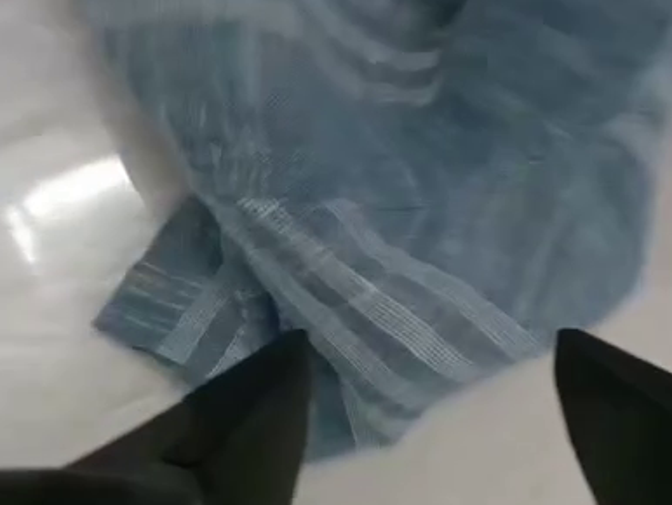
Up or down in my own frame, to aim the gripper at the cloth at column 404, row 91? Up.
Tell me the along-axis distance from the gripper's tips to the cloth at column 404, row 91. 14.6 centimetres.
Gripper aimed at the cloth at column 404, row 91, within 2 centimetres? No.
